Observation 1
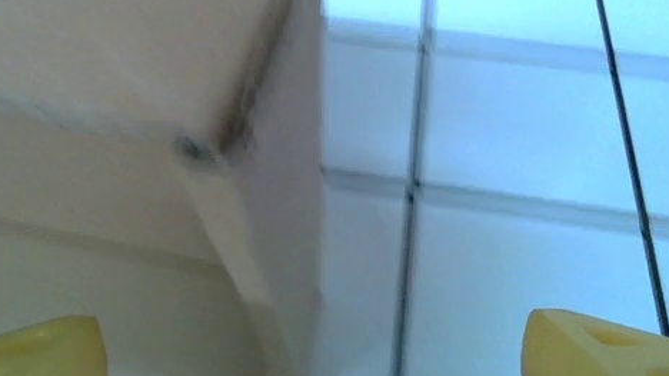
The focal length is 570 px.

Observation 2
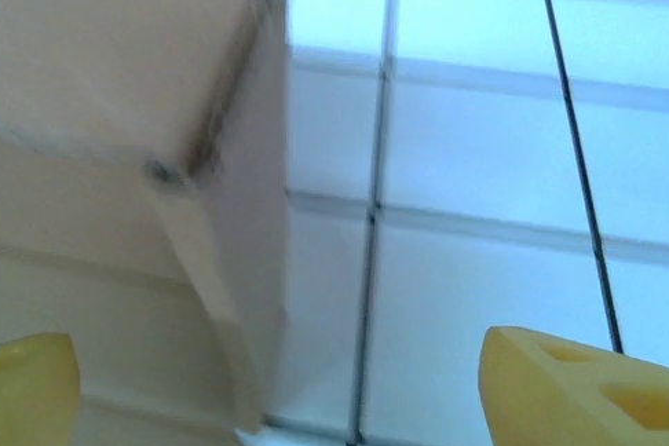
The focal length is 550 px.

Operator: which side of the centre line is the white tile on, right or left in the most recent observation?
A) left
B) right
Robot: B
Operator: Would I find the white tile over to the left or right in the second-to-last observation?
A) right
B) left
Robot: A
